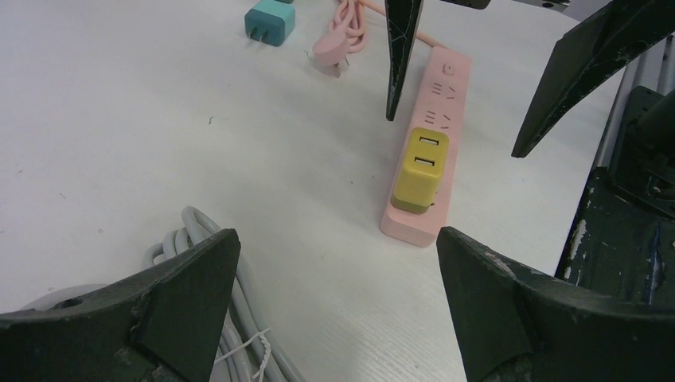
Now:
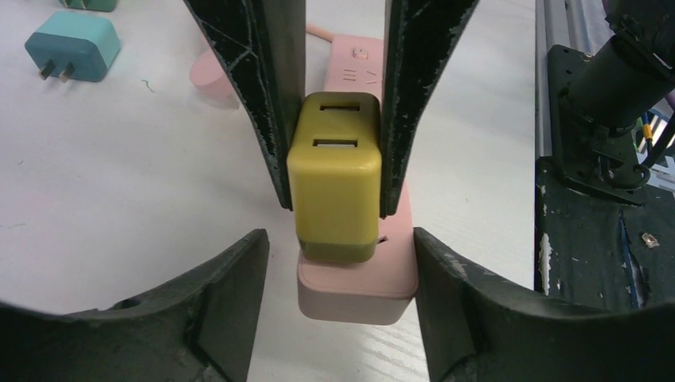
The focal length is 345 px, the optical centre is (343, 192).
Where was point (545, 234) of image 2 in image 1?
[583, 220]
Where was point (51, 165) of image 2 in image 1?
[245, 90]
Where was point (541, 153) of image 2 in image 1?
[598, 164]
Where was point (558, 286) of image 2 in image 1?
[583, 255]
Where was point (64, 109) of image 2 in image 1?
[255, 59]
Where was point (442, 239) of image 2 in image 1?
[496, 200]
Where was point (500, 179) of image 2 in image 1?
[555, 174]
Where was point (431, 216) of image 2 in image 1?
[492, 183]
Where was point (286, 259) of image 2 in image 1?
[382, 181]
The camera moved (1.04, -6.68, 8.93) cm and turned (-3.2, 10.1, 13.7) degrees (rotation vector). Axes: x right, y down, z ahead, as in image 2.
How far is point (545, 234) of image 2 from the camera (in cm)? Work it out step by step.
In image 1: (583, 220)
Lens distortion: small
Corrected for the turn = (583, 220) rotated by (3.2, -10.1, -13.7) degrees = (500, 154)
Parallax in y = 154 - 234 = -80 px
Pixels from centre = 154 - 192 = -38 px
Depth = (focal length * move down - pixels from centre * move ahead) / parallax = (345 * (-6.68) - (-38) * 8.93) / (-80) = (-2304.6 - (-339.34)) / (-80) = -1965.26 / (-80) = 24.6 cm
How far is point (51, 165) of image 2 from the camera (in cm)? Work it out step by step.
In image 1: (245, 90)
Lens distortion: small
Corrected for the turn = (245, 90) rotated by (3.2, -10.1, -13.7) degrees = (147, 97)
Parallax in x = 147 - 51 = 96 px
Pixels from centre = 147 - 343 = -196 px
Depth = (focal length * move right - pixels from centre * move ahead) / parallax = (345 * 1.04 - (-196) * 8.93) / 96 = (358.8 - (-1750.28)) / 96 = 2109.08 / 96 = 22.0 cm
